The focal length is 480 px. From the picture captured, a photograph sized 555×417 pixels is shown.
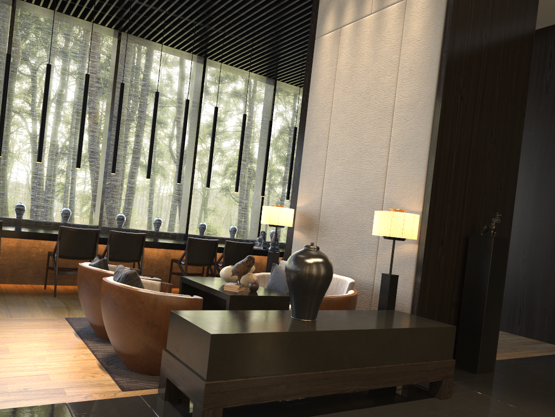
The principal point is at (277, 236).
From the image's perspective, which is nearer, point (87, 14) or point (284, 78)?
point (87, 14)

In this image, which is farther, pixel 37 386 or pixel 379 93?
pixel 379 93

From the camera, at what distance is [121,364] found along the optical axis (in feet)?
11.1

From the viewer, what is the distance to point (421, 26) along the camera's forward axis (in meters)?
4.38

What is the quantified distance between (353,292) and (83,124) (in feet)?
14.4

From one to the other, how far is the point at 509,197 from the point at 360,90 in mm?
1841

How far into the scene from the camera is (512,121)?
4.67 meters

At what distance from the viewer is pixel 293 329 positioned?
270 centimetres

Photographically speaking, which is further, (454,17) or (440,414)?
(454,17)

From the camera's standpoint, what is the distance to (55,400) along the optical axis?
2.65m

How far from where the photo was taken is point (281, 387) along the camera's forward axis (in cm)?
262

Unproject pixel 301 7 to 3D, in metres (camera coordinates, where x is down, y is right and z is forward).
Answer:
(-2.99, 0.32, 6.27)

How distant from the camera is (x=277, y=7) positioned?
21.0 feet

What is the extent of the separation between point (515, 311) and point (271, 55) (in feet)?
18.0

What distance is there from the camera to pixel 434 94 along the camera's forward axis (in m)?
4.20

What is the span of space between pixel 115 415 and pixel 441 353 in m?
2.19

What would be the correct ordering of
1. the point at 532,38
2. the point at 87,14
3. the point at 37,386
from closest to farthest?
the point at 37,386 → the point at 532,38 → the point at 87,14

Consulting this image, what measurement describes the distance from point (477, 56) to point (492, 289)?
2078mm

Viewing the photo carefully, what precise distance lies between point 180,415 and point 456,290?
2.86 metres

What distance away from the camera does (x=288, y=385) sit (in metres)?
2.65

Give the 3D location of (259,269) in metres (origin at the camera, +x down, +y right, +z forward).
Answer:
(0.55, -0.30, 8.07)

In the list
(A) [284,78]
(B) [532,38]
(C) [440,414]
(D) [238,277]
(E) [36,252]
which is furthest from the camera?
(A) [284,78]

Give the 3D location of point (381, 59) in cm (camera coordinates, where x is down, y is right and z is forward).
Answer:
(-176, 104, 479)
